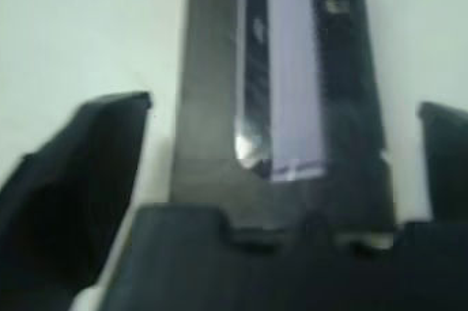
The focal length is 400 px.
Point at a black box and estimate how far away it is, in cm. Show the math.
Position in the image: (280, 133)
Opposite edges: (183, 66), (373, 68)
Span in pixels = √((373 − 183)² + (68 − 66)²) = 190 px
True span ≈ 5.2 cm
Distance = focal length × true span ÷ span in pixels = 400 × 5.2 ÷ 190 = 10.9 cm
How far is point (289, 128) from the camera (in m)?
0.102
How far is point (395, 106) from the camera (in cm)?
13.6
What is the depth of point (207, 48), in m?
0.113
